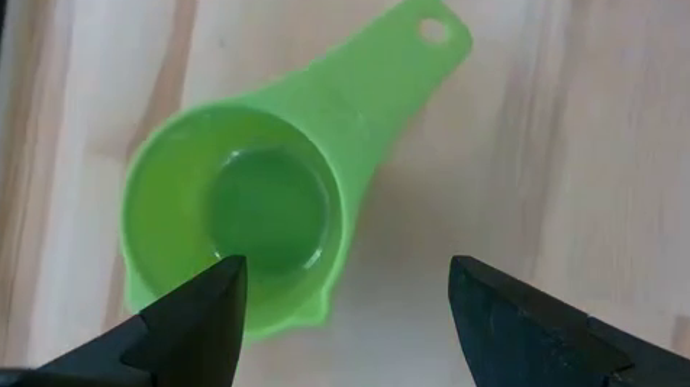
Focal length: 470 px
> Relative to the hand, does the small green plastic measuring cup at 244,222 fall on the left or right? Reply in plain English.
Left!
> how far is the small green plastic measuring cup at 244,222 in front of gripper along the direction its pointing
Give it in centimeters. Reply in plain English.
Close to 8.8 cm.
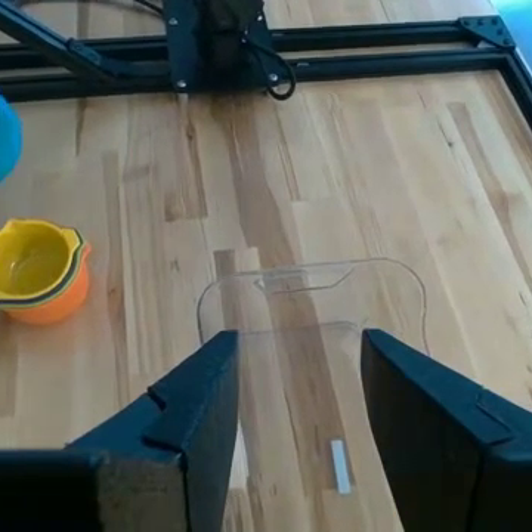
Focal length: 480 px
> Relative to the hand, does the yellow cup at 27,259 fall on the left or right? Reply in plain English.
Left!
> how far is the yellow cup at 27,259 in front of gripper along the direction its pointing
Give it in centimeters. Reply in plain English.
Close to 29.4 cm.
